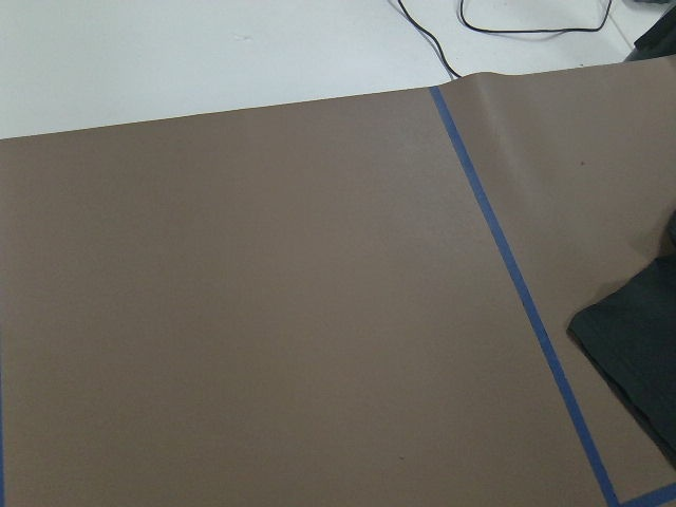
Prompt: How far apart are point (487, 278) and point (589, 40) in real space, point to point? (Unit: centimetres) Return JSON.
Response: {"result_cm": 52}

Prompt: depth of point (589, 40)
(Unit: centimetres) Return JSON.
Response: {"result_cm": 72}

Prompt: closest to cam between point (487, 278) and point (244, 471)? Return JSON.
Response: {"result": "point (244, 471)"}

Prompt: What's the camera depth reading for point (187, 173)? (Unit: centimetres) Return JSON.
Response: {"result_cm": 42}

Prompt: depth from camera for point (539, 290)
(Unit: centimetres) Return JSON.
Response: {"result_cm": 42}

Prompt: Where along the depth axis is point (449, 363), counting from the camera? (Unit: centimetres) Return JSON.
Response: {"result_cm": 38}

